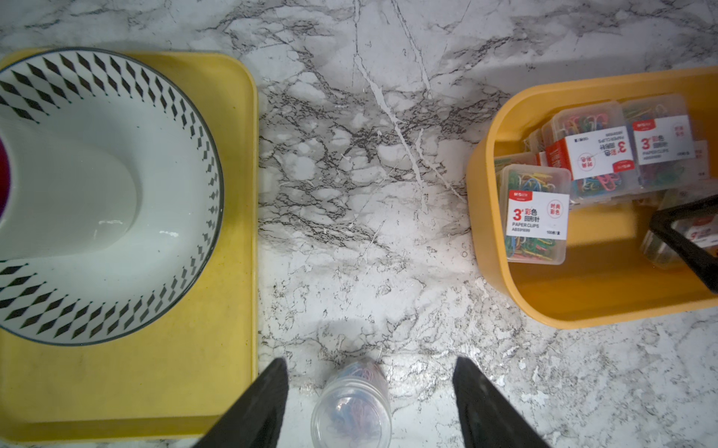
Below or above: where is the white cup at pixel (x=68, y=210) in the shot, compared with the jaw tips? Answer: Above
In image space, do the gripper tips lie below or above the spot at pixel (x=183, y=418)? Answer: Above
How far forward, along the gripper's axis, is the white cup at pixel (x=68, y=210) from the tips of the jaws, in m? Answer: 0.083 m
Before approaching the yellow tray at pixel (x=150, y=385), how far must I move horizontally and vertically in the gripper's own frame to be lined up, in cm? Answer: Left by 18.6 cm and down by 12.2 cm
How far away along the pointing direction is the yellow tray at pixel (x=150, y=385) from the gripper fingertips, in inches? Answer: 2.9 in
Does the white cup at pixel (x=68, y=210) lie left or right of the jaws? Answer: Left
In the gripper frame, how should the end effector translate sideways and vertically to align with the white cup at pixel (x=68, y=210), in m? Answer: Left by 0.187 m and up by 0.026 m
